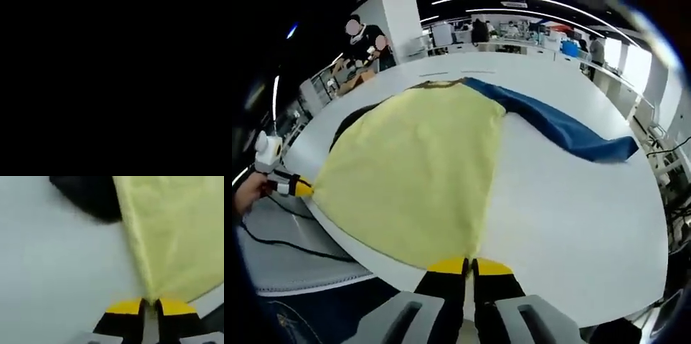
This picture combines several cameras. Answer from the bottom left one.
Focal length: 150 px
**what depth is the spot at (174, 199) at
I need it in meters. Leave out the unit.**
0.159

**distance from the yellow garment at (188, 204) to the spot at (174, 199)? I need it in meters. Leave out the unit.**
0.020

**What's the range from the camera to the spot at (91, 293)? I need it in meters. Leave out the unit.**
0.137

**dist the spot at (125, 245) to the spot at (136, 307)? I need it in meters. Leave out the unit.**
0.068

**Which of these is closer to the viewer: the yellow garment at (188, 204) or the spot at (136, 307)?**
spot at (136, 307)

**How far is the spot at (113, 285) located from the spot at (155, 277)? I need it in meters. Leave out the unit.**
0.039

